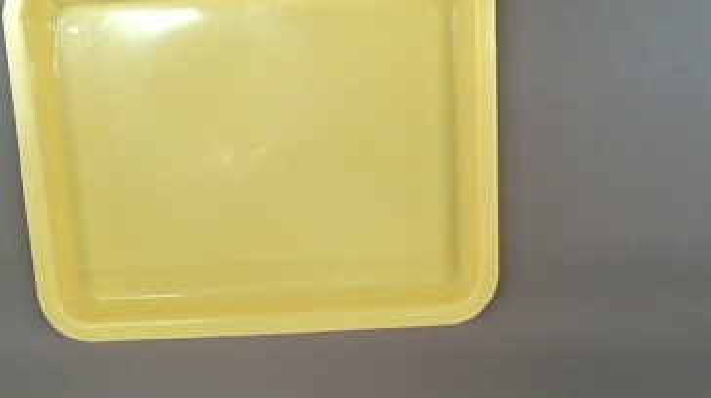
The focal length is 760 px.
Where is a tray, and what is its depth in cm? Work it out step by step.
Location: (258, 131)
Endpoints: (21, 156), (495, 131)
Size in pixels = sqrt((495 - 21)^2 + (156 - 131)^2) = 475 px
Real size: about 33.2 cm
Depth = focal length * real size / size in pixels = 760 * 33.2 / 475 = 53.1 cm
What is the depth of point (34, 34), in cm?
52.2
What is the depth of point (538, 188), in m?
0.56
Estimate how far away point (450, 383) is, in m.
0.59
